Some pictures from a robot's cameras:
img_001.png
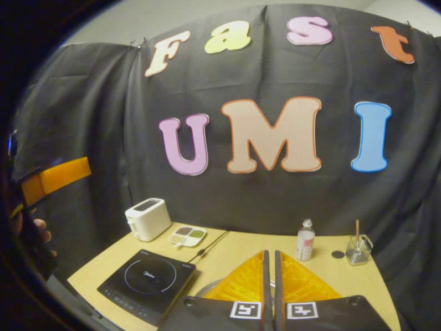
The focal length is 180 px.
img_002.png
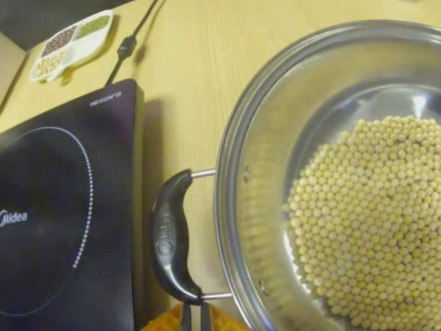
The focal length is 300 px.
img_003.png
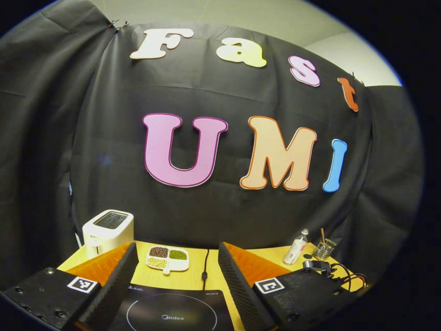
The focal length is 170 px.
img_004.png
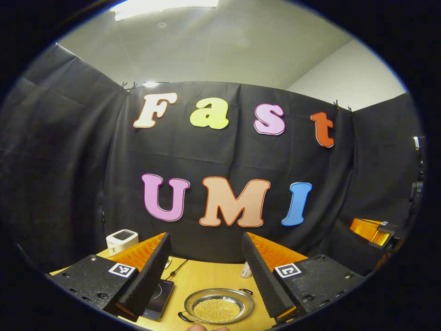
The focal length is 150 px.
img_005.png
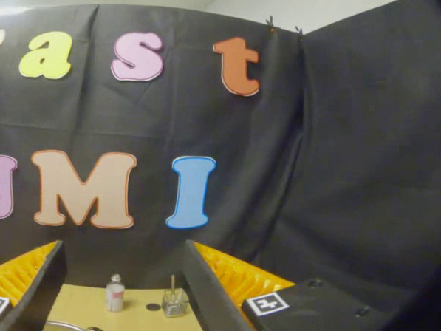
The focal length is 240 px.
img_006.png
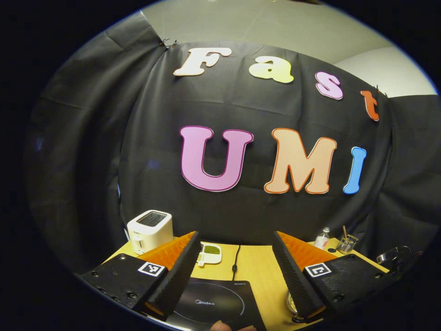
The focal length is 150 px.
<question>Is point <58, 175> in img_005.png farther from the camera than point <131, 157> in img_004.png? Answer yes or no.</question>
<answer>No</answer>
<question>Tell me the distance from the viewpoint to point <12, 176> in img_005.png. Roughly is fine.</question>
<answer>About 23 in</answer>
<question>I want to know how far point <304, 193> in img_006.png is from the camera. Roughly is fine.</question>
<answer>About 22 in</answer>
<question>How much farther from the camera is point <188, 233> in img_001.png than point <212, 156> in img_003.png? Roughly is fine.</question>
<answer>9 in</answer>
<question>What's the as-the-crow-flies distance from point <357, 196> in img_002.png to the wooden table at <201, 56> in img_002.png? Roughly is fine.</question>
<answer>About 10 in</answer>
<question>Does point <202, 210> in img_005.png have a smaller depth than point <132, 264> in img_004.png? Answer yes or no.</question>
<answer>No</answer>
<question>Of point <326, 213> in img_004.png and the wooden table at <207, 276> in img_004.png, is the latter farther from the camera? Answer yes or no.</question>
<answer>No</answer>
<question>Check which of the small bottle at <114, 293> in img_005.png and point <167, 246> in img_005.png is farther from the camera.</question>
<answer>Point <167, 246> in img_005.png</answer>
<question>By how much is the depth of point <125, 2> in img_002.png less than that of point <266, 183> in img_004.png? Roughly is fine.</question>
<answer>10 in</answer>
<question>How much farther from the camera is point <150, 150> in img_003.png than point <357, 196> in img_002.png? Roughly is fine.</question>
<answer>14 in</answer>
